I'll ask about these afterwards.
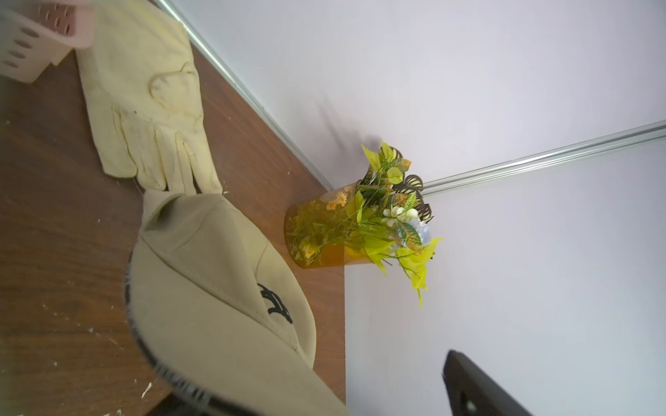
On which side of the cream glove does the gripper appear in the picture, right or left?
right
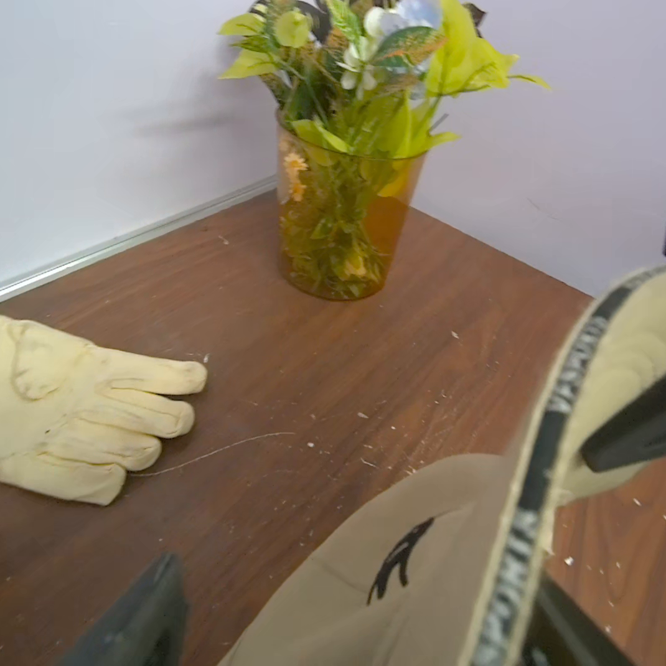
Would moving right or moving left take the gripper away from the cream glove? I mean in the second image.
right
